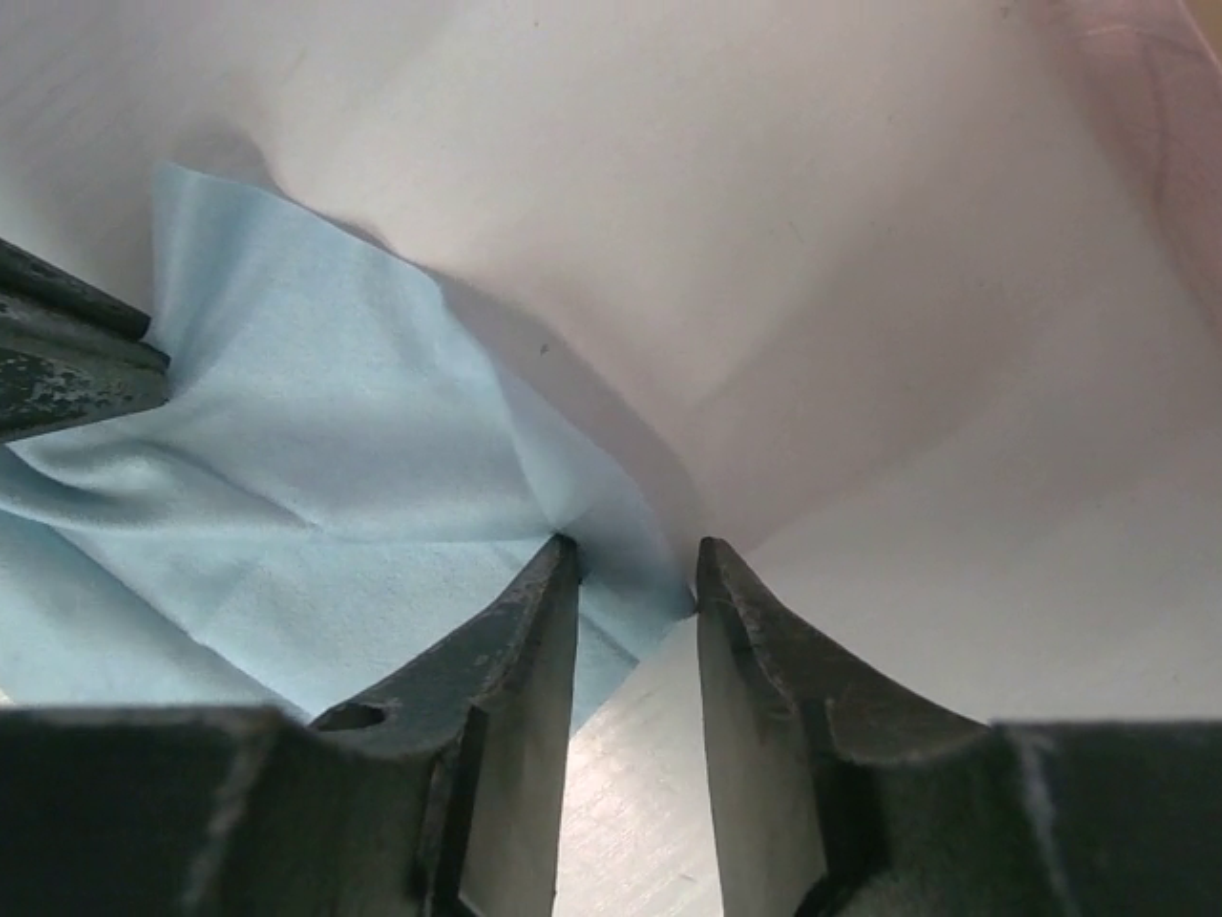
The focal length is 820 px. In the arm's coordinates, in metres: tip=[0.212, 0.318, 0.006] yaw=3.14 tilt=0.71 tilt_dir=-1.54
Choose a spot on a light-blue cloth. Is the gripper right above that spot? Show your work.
Light-blue cloth: pixel (220, 549)
Where the gripper would land: (637, 551)
Offset right in the picture ≈ -0.078 m
Offset up in the picture ≈ 0.001 m
Picture right, in the arm's axes = (cos(yaw), sin(yaw)) = (cos(3.14), sin(3.14)) = (-1.000, 0.002)
Picture up, in the arm's axes = (-sin(yaw), cos(yaw)) = (-0.002, -1.000)
Move = offset right × picture right + offset up × picture up = -0.078 × (-1.000, 0.002) + 0.001 × (-0.002, -1.000) = (0.078, -0.001) m
New position = tip + move = (0.212, 0.318) + (0.078, -0.001) = (0.290, 0.317) m
Length of the move = √(0.078² + (-0.001)²) = 0.078 m
Lined up (within 0.02 m)? 0.078 ≥ 0.02, so no
